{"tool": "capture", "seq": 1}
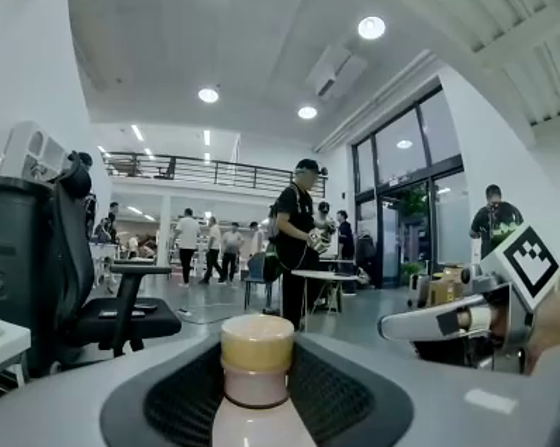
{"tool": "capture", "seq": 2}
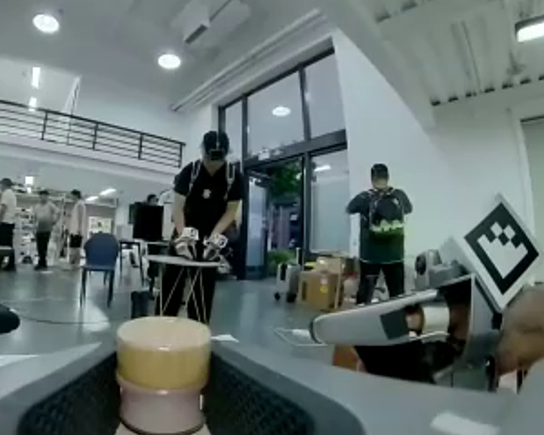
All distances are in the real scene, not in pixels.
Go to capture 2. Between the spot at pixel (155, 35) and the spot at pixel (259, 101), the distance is 2.65 m.
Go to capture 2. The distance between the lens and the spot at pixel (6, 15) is 2.73 m.
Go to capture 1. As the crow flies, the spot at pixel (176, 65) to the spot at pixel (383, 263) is 7.05 m.
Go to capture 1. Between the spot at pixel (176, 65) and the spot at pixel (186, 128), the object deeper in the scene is the spot at pixel (186, 128).
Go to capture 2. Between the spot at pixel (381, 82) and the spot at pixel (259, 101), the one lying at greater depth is the spot at pixel (259, 101).
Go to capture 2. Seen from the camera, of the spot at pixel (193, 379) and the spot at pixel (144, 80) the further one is the spot at pixel (144, 80).
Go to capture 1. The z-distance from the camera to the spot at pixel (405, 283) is 4.57 m.
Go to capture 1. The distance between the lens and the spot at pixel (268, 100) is 5.47 m.
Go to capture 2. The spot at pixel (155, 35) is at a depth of 4.77 m.
